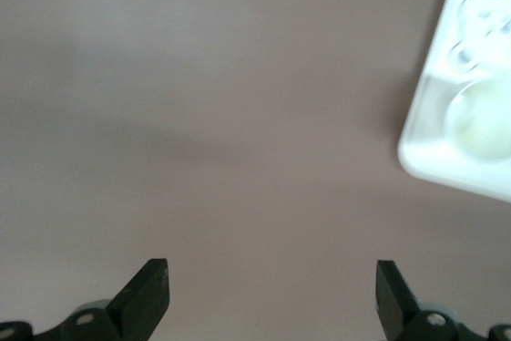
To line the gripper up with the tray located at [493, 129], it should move 0.221 m right and 0.060 m up.
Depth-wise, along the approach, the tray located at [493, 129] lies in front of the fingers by 0.214 m.
